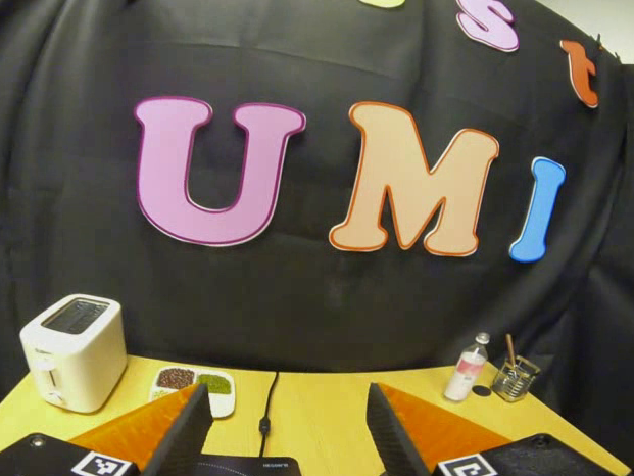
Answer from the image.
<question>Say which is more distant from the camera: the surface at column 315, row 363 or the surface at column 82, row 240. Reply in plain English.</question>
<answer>Looks like the surface at column 315, row 363.</answer>
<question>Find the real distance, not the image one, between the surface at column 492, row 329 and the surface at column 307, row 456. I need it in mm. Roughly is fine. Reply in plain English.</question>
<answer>Roughly 609 millimeters.</answer>
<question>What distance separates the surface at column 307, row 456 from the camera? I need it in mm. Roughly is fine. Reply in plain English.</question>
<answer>About 401 millimeters.</answer>
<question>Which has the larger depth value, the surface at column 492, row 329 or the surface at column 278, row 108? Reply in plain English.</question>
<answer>The surface at column 492, row 329 is farther.</answer>
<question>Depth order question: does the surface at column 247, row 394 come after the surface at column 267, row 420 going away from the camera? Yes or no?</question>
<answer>yes</answer>
